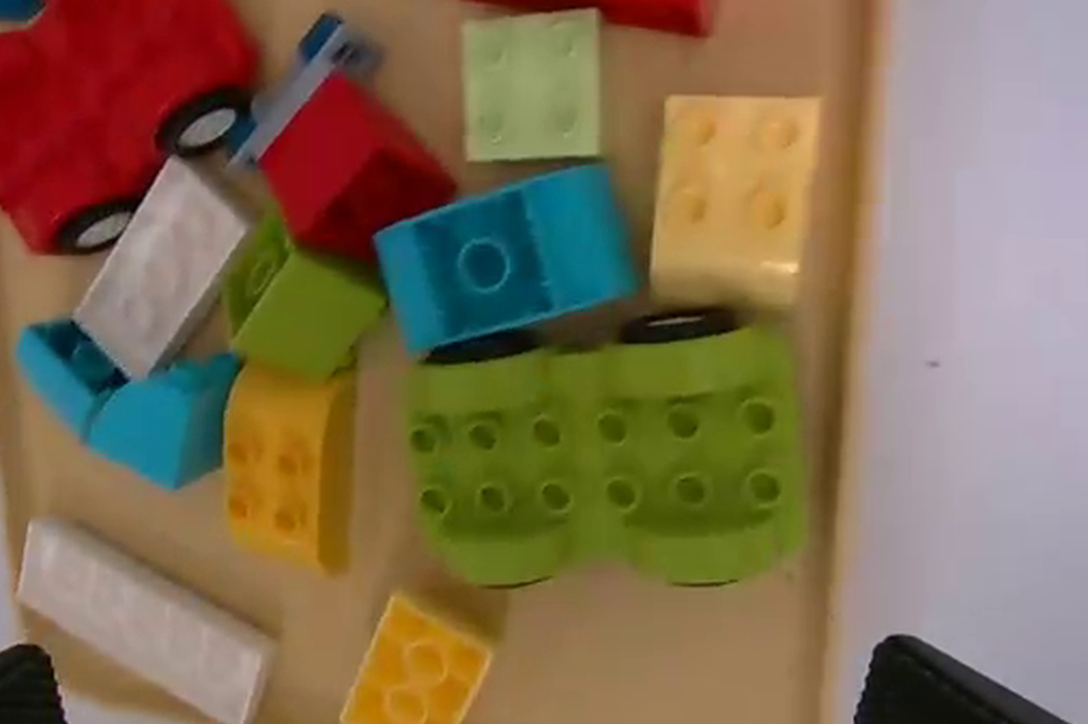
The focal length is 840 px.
Suppose you set the yellow block at (291,424) and the black wheel at (205,119) one over the other. Which one could be fully concealed beneath the other, the yellow block at (291,424) or the black wheel at (205,119)?
the black wheel
If the robot pushed the black wheel at (205,119) sideways toward the yellow brick at (738,155), would it push to the right or left, as seen by the camera?
right
To guide a person at the camera from the black wheel at (205,119) to the yellow brick at (738,155), do I say go left or right?
right
The left gripper takes the yellow block at (291,424) and the right gripper takes the black wheel at (205,119), both held across their width. Which gripper is closed further, left arm or right arm?
right arm
If someone looks at a mirrored copy of this photo, which side, left or right, should they search for the yellow block at (291,424)?
right
